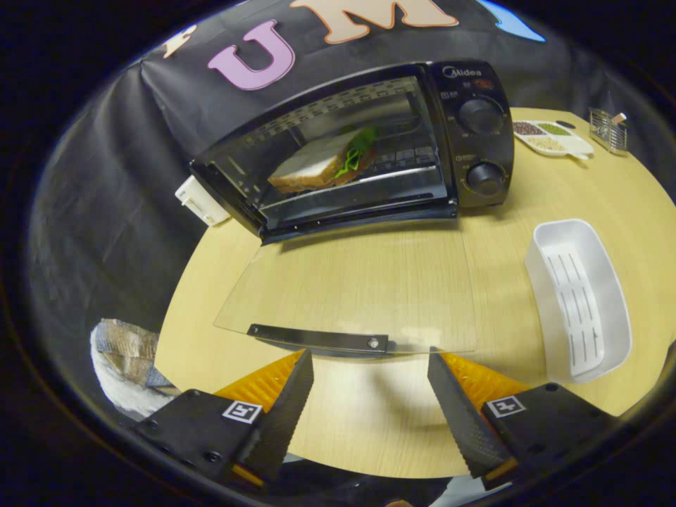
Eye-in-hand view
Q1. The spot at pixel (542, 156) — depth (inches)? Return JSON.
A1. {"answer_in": 8.7}

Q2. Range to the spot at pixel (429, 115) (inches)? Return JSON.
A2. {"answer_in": 5.4}

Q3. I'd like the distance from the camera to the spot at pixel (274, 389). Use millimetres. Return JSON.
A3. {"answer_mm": 90}

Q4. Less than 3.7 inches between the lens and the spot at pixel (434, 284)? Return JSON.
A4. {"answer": false}

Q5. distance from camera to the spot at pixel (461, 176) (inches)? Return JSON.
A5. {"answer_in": 7.0}

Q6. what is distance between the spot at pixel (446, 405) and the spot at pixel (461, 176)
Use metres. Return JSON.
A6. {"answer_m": 0.205}

